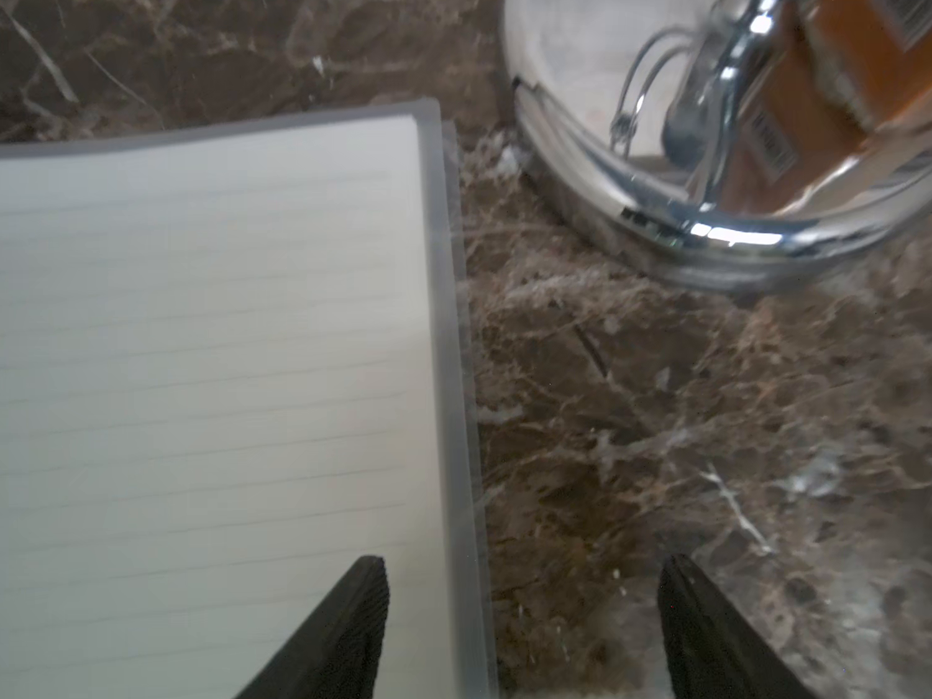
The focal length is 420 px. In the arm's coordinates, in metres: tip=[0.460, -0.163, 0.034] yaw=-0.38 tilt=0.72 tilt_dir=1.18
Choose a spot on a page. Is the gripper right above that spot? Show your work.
Page: at (184, 430)
Spot straight below the gripper: (520, 563)
Error right in the image ≈ -0.092 m
Error up in the image ≈ 0.032 m
Image right, in the arm's axes = (cos(yaw), sin(yaw)) = (cos(-0.38), sin(-0.38)) = (0.929, -0.371)
Image up, in the arm's axes = (-sin(yaw), cos(yaw)) = (0.371, 0.929)
Move = error right × image right + error up × image up = -0.092 × (0.929, -0.371) + 0.032 × (0.371, 0.929) = (-0.074, 0.064) m
Target = tip + move = (0.460, -0.163) + (-0.074, 0.064) = (0.386, -0.099) m
Length of the move = √((-0.074)² + 0.064²) = 0.098 m
Lined up (within 0.02 m)? 0.098 ≥ 0.02, so no
